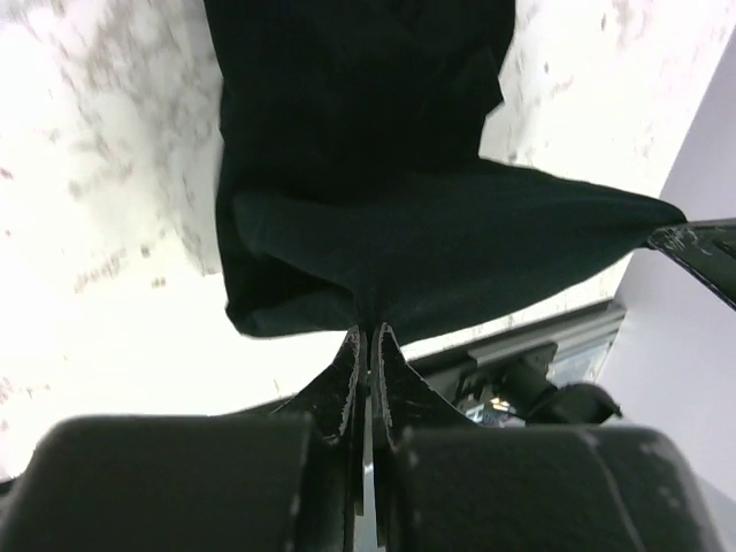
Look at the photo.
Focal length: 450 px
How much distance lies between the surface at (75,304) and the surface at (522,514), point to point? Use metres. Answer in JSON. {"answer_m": 0.321}
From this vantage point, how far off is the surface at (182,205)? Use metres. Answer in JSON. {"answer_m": 0.290}
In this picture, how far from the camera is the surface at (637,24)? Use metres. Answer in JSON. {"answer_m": 0.457}
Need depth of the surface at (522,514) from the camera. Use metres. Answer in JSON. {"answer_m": 0.029}
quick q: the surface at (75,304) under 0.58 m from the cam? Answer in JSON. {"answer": true}
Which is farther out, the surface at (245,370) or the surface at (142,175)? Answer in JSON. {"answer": "surface at (245,370)"}
